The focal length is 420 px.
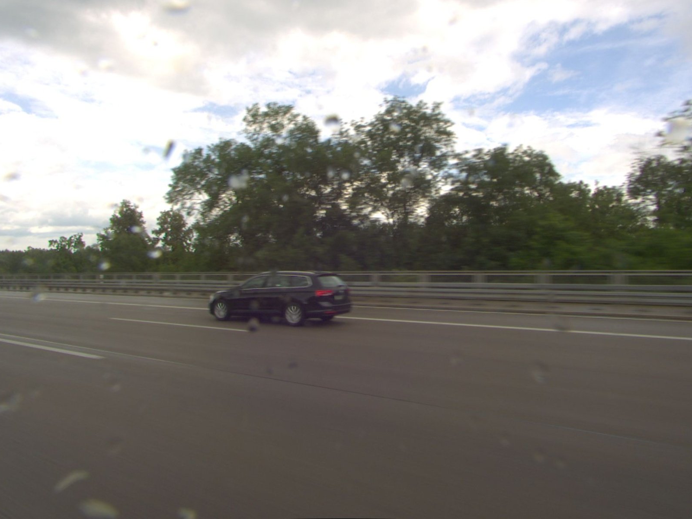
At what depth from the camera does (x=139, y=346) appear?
8.20 meters

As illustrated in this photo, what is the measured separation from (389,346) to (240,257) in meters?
29.6

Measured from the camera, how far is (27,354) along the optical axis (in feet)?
23.5

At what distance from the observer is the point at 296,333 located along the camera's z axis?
9978mm

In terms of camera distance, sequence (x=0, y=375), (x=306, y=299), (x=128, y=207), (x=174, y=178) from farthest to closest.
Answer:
(x=128, y=207), (x=174, y=178), (x=306, y=299), (x=0, y=375)

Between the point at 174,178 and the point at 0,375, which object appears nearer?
the point at 0,375

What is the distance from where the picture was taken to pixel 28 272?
128 feet

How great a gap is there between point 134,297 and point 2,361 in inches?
670

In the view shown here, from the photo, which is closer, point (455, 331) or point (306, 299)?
point (455, 331)

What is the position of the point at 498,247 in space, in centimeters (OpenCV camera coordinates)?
(1014, -78, 2836)

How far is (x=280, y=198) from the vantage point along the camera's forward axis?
26163mm

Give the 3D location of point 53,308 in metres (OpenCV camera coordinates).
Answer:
(-11.70, 1.87, 16.82)

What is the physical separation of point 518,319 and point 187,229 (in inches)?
2713

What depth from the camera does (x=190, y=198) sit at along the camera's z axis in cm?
3747

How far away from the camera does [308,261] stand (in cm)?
2501

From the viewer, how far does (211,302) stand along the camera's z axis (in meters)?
19.7

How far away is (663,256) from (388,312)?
15.5 m

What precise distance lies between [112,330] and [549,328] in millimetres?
10960

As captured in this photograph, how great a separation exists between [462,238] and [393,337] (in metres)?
24.9

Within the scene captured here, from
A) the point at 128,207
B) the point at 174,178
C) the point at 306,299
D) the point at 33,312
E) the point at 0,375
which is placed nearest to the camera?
the point at 0,375

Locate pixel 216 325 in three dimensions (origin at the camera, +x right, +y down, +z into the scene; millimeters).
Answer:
(-3481, 1704, 11310)

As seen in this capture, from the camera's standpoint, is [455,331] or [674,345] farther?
[455,331]

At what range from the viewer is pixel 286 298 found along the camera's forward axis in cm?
1166
